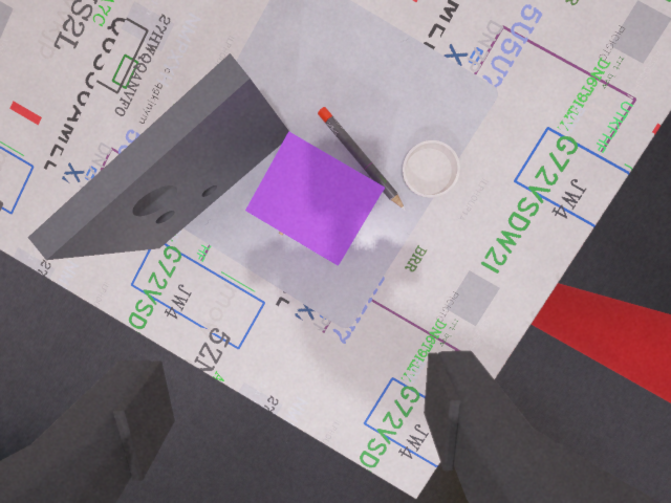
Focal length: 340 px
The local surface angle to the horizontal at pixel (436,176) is 0°.
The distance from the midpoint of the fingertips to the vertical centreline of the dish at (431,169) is 12.7 centimetres.
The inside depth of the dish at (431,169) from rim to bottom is 1.4 centimetres.
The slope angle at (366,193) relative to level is 0°.
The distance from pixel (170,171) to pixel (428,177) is 23.0 centimetres.
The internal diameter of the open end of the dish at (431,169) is 4.9 centimetres.
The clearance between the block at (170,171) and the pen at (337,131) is 3.2 centimetres.
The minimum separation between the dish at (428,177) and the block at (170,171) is 11.5 centimetres.
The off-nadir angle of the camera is 6°.
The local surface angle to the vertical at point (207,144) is 0°.
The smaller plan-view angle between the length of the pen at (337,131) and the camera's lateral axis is 50°.
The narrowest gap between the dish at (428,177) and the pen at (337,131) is 1.1 centimetres.
